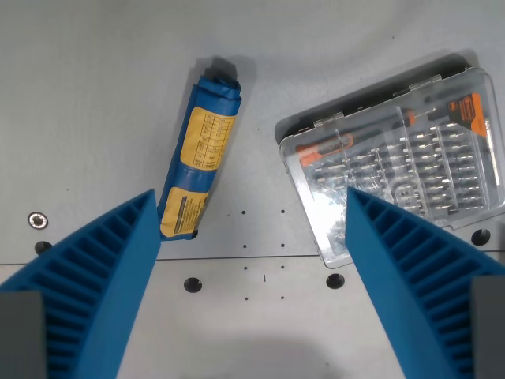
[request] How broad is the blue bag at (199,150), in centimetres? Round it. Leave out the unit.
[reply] 4
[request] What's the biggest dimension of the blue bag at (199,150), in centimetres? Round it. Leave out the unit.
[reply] 15
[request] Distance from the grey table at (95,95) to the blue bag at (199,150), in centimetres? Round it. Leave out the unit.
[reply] 10
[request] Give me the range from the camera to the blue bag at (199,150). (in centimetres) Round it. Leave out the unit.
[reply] 38
